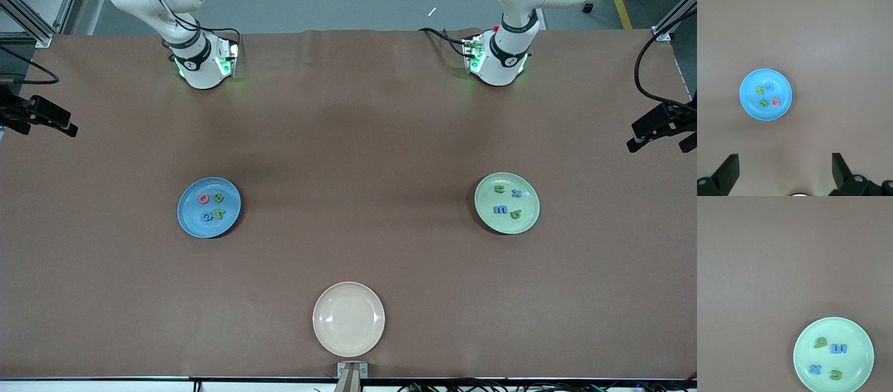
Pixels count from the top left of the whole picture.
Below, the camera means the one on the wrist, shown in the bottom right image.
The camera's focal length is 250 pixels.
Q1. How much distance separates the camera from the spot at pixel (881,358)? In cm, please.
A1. 61.4 cm from the camera.

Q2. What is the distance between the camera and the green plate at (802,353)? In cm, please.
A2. Somewhere near 61.9 cm.

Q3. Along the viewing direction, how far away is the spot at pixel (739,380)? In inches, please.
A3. Roughly 25.0 in.

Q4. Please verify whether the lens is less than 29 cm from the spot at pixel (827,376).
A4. no

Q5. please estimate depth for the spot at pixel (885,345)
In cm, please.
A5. About 61.6 cm.

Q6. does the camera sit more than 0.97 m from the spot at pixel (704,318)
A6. no

